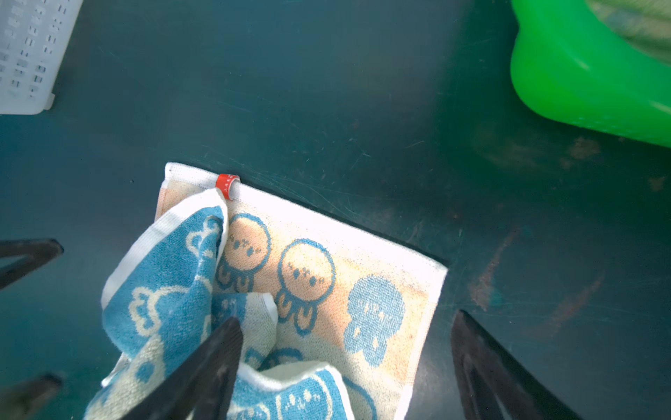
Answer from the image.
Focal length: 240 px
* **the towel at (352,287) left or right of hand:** right
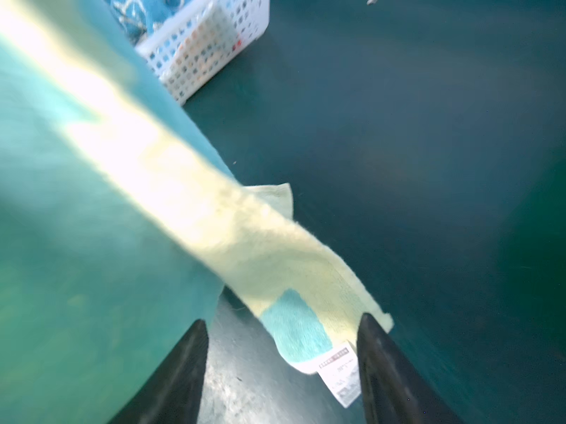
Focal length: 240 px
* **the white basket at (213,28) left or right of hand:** left
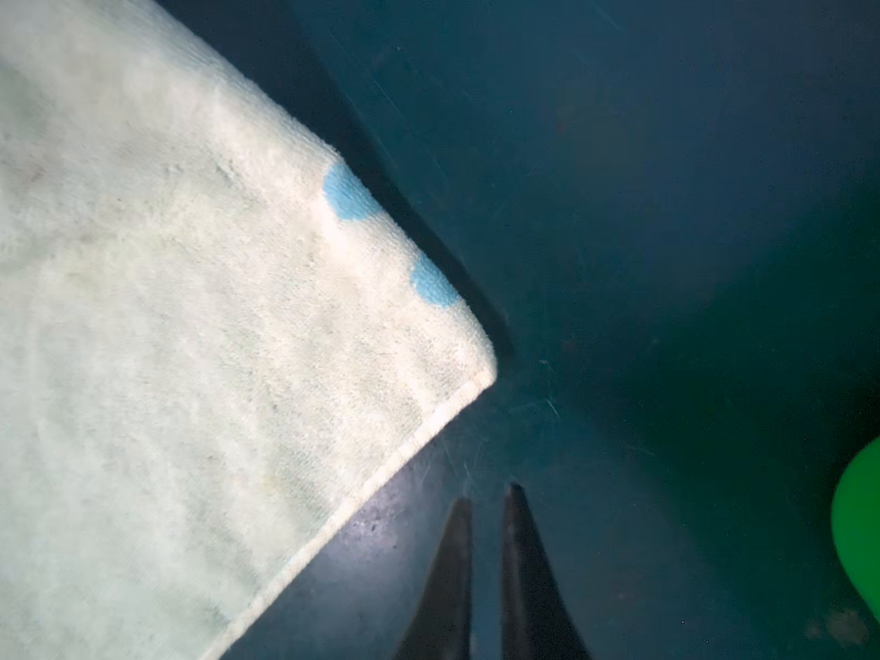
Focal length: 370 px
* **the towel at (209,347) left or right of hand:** left
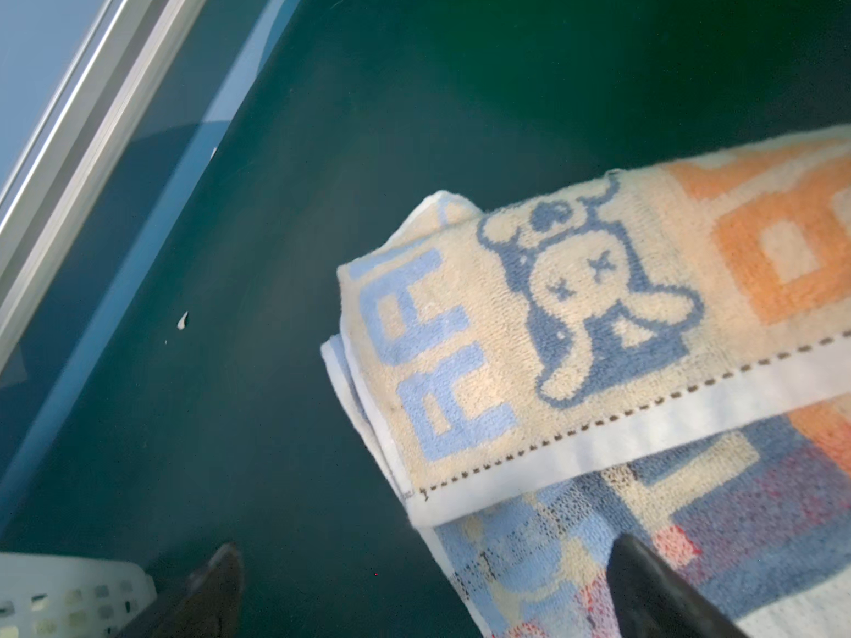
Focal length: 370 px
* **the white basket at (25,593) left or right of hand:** left
